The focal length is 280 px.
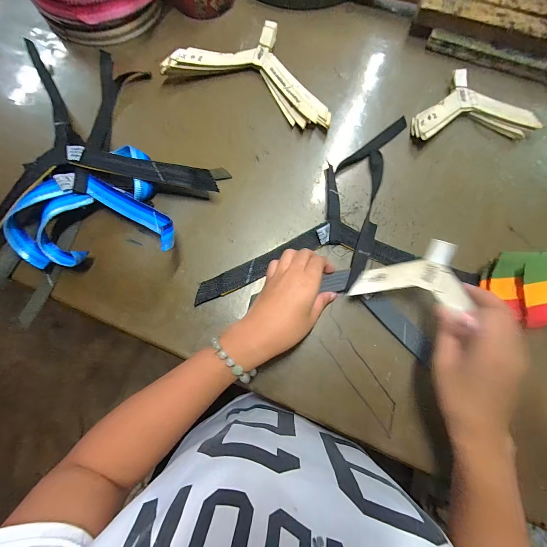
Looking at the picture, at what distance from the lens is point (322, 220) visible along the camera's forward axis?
0.38 m

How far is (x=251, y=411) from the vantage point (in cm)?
31.3

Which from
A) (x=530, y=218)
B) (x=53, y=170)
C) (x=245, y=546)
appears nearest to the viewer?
(x=245, y=546)

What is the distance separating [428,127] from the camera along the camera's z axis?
392 millimetres

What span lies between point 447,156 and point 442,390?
33.0 centimetres

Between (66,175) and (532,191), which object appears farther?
(532,191)

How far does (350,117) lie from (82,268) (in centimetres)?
42.5

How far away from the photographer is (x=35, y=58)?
420 millimetres

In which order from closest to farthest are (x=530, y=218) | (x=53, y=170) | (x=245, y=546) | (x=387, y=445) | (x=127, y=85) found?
(x=245, y=546) < (x=387, y=445) < (x=53, y=170) < (x=530, y=218) < (x=127, y=85)

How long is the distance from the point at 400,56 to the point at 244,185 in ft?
1.12

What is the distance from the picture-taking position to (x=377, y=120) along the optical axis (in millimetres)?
411

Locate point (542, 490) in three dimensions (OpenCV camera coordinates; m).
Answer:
(0.302, 0.244, 0.312)

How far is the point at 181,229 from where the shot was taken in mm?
368

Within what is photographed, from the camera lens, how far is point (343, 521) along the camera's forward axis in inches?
7.40

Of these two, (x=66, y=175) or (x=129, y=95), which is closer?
(x=66, y=175)

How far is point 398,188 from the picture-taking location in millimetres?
391

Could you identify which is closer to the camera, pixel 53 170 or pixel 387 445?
pixel 387 445

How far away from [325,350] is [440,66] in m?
0.48

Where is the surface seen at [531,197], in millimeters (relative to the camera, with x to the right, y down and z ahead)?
(363, -107, 390)

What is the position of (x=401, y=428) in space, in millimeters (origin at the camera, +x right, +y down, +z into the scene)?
(147, 177, 318)

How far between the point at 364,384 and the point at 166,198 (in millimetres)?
353

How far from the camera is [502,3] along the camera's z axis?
1.362 feet

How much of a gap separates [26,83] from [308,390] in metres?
0.78
